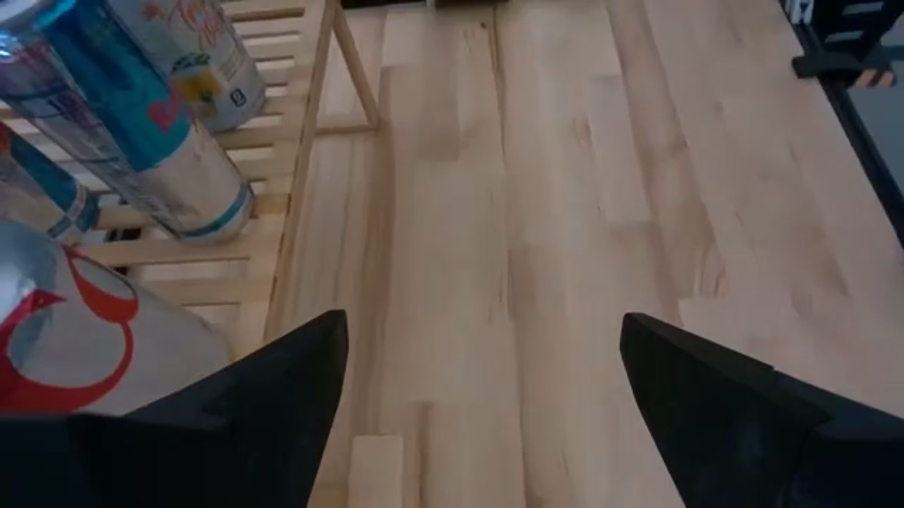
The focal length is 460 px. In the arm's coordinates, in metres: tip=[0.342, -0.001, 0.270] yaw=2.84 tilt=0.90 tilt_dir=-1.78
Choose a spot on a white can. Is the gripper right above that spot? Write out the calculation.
White can: at (184, 33)
Going straight down, the gripper lands at: (513, 472)
Gap right in the image ~ -0.155 m
Gap up in the image ~ 0.180 m
Image right, in the arm's axes = (cos(yaw), sin(yaw)) = (cos(2.84), sin(2.84)) = (-0.955, 0.297)
Image up, in the arm's axes = (-sin(yaw), cos(yaw)) = (-0.297, -0.955)
Move = gap right * image right + gap up * image up = -0.155 * (-0.955, 0.297) + 0.180 * (-0.297, -0.955) = (0.095, -0.218) m
Goal = tip + move = (0.342, -0.001) + (0.095, -0.218) = (0.437, -0.219) m
Distance to move = sqrt(0.095**2 + (-0.218)**2) = 0.238 m
Lined up (within 0.02 m)? 0.238 >= 0.02, so no
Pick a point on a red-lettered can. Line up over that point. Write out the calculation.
Red-lettered can: at (105, 347)
Going straight down, the gripper lands at: (513, 472)
Gap right in the image ~ -0.127 m
Gap up in the image ~ 0.011 m
Image right, in the arm's axes = (cos(yaw), sin(yaw)) = (cos(2.84), sin(2.84)) = (-0.955, 0.297)
Image up, in the arm's axes = (-sin(yaw), cos(yaw)) = (-0.297, -0.955)
Move = gap right * image right + gap up * image up = -0.127 * (-0.955, 0.297) + 0.011 * (-0.297, -0.955) = (0.118, -0.048) m
Goal = tip + move = (0.342, -0.001) + (0.118, -0.048) = (0.460, -0.049) m
Distance to move = sqrt(0.118**2 + (-0.048)**2) = 0.127 m
Lined up before the move (within 0.02 m)? 0.127 >= 0.02, so no
